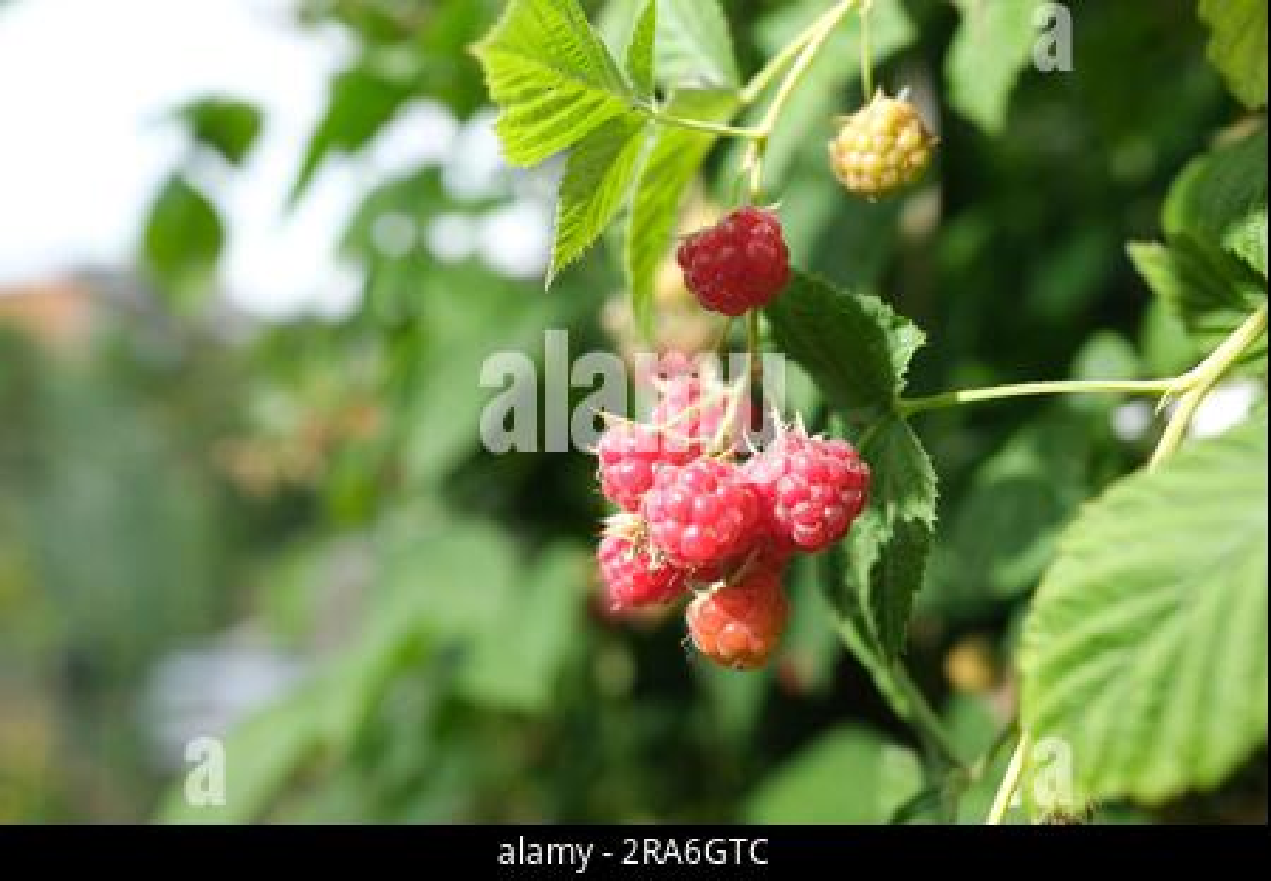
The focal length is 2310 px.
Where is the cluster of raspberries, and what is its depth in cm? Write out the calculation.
Position in the image: (718, 515)
Endpoints: (676, 376), (764, 662)
Size in pixels = √((764 - 676)² + (662 - 376)²) = 299 px
Real size ≈ 4.7 cm
Distance from the camera = focal length × real size / size in pixels = 2310 × 4.7 / 299 = 36.3 cm
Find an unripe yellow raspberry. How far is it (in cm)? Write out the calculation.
Position in the image: (882, 148)
Endpoints: (843, 182), (919, 117)
Size in pixels = √((919 - 843)² + (182 - 117)²) = 100 px
Real size ≈ 1.7 cm
Distance from the camera = focal length × real size / size in pixels = 2310 × 1.7 / 100 = 39.3 cm
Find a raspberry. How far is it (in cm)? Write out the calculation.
Position in the image: (809, 489)
Endpoints: (766, 450), (848, 526)
Size in pixels = √((848 - 766)² + (526 - 450)²) = 112 px
Real size ≈ 1.7 cm
Distance from the camera = focal length × real size / size in pixels = 2310 × 1.7 / 112 = 35.1 cm
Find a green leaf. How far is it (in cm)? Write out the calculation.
Position in the image: (667, 190)
Endpoints: (636, 320), (701, 91)
Size in pixels = √((701 - 636)² + (320 - 91)²) = 238 px
Real size ≈ 4.1 cm
Distance from the camera = focal length × real size / size in pixels = 2310 × 4.1 / 238 = 39.8 cm
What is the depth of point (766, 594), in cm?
36.9
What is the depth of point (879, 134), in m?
0.391
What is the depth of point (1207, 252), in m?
0.388
